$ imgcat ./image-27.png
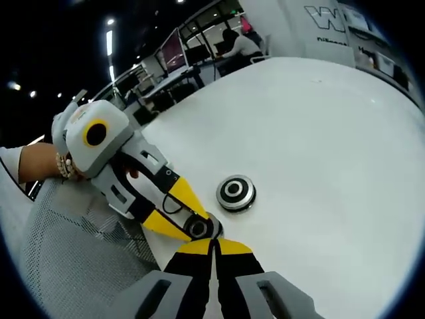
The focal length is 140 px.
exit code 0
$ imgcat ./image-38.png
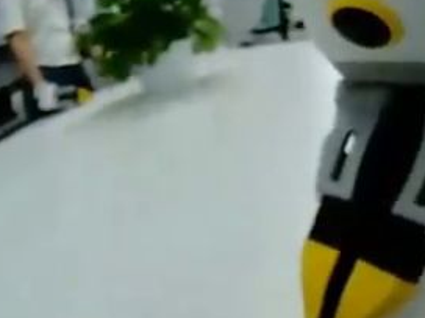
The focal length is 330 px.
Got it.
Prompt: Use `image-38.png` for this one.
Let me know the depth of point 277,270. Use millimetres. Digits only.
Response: 190

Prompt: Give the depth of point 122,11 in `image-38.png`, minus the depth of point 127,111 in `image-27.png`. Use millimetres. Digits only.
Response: -2204

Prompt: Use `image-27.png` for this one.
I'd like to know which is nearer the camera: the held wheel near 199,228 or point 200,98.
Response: held wheel near 199,228

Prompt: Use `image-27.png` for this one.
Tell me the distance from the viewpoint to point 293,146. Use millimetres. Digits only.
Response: 176

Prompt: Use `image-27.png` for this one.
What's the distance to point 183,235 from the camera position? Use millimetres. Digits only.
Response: 123

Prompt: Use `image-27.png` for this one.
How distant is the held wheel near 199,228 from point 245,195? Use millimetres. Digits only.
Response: 57

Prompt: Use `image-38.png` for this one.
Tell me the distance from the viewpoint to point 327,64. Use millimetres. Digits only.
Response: 879

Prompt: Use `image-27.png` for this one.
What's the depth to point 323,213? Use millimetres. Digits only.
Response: 106

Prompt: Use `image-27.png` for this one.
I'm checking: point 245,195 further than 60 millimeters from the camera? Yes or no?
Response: Yes.

